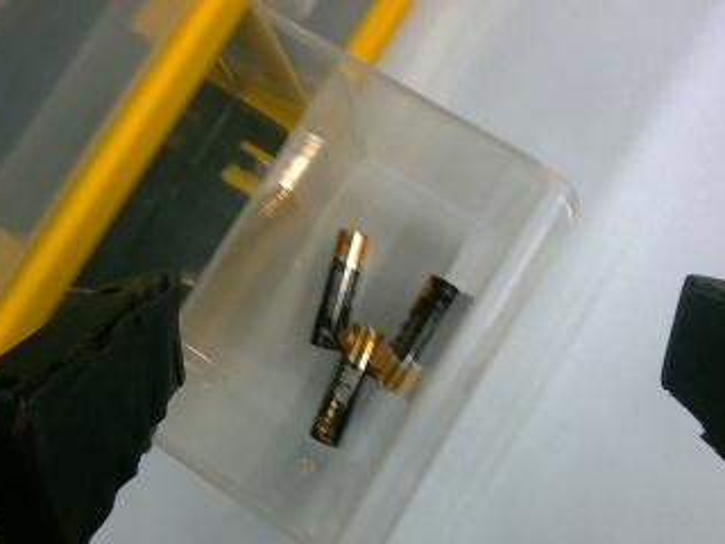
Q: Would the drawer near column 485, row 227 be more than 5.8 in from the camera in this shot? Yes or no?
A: Yes.
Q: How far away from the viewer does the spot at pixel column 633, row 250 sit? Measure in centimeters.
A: 22.0 cm.
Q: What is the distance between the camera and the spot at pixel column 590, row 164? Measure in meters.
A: 0.227 m.
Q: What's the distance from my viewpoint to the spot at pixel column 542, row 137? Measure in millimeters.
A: 231 mm.
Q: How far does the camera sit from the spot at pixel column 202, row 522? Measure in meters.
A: 0.225 m.
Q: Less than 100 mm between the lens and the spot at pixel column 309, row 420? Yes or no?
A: No.
